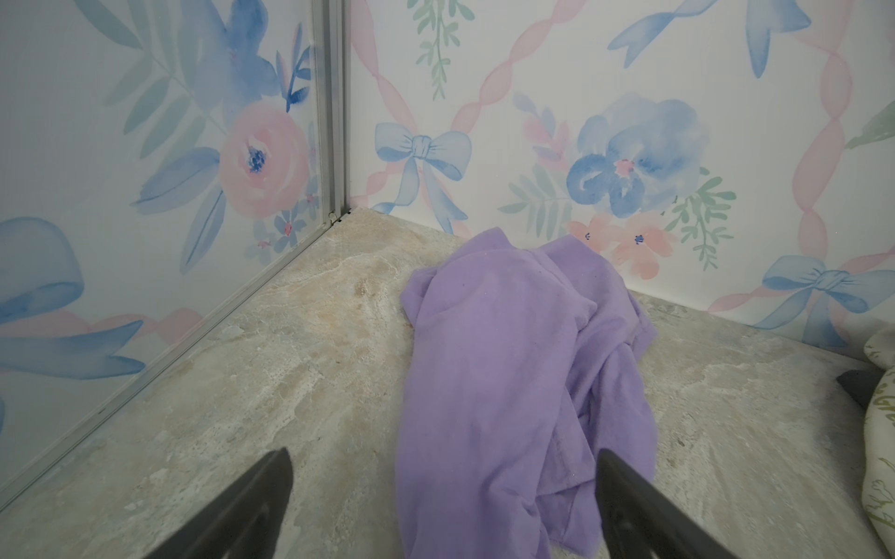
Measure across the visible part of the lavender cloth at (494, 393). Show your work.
Real span ≈ 17.5 cm
Opposite edges: (404, 393), (643, 393)
Apparent span = 643 - 404 = 239 px
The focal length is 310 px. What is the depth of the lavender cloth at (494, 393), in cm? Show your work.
Depth = focal length · real span / apparent span = 310 · 17.5 / 239 = 22.7 cm
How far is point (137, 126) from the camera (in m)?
0.23
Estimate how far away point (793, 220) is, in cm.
38.7
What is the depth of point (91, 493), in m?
0.18
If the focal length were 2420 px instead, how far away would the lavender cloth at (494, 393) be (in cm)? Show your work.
Depth = focal length · real span / apparent span = 2420 · 17.5 / 239 = 177.2 cm
